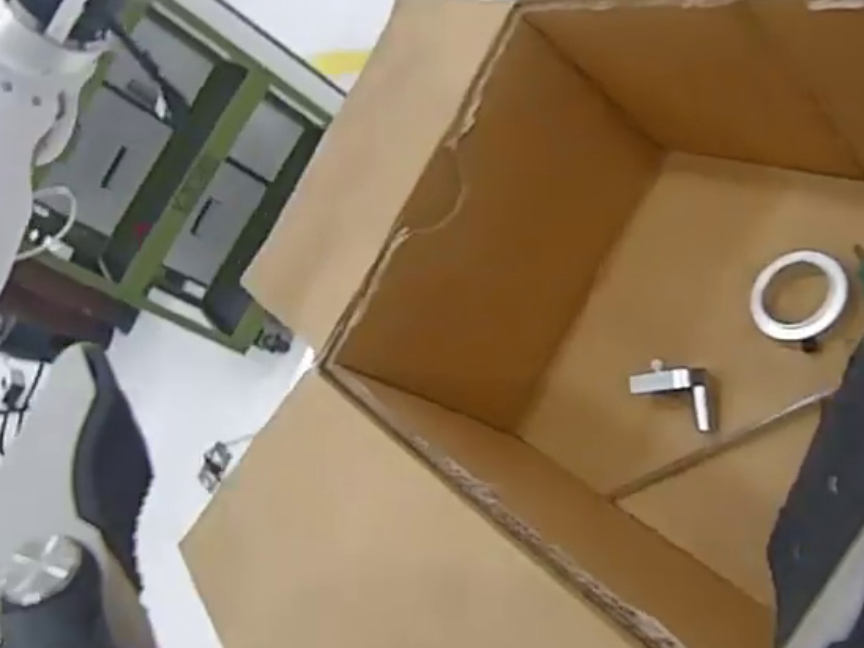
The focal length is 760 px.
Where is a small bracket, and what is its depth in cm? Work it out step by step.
Location: (680, 385)
Edge pixels: (646, 369), (716, 409)
Span in pixels = sqrt((716 - 646)**2 + (409 - 369)**2) = 81 px
Physical span ~ 4.4 cm
Depth = focal length * physical span / span in pixels = 760 * 4.4 / 81 = 41.3 cm
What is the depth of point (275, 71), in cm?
202.2
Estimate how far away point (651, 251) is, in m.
0.485
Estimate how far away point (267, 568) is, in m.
0.344
